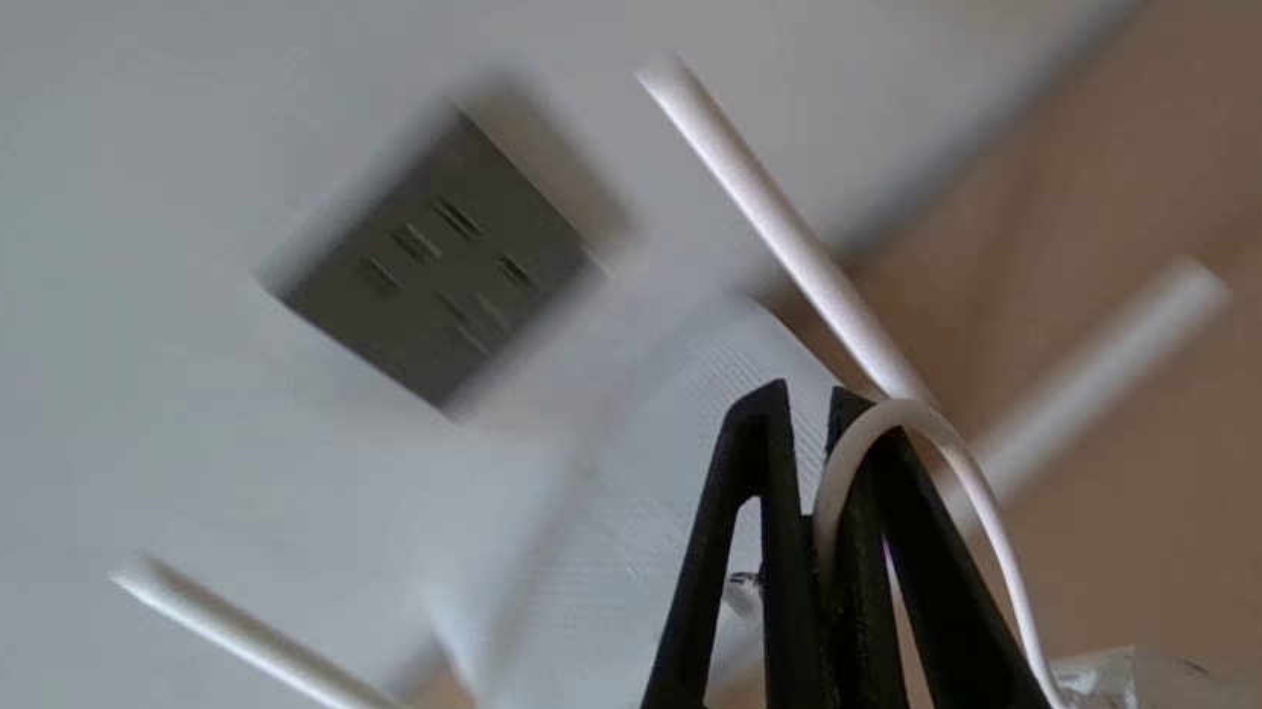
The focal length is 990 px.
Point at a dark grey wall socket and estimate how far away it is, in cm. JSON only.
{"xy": [461, 256], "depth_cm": 35.0}
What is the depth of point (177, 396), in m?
0.33
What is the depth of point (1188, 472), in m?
0.37
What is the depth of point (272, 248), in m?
0.32
